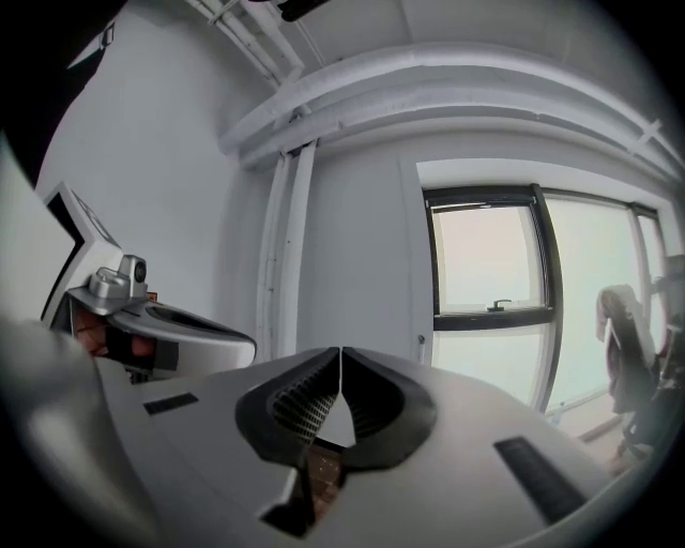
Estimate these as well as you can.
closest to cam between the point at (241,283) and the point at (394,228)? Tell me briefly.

the point at (394,228)

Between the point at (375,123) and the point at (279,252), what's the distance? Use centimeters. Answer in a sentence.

I get 93.0 cm.

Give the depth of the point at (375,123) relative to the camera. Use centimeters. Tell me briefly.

Looks like 74.6 cm.

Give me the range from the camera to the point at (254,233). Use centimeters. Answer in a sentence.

Its depth is about 111.3 cm.

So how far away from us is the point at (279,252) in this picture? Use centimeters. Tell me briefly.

Roughly 80.6 cm from the viewpoint.

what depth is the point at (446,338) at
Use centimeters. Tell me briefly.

Depth: 88.7 cm.

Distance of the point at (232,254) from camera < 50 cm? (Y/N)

N

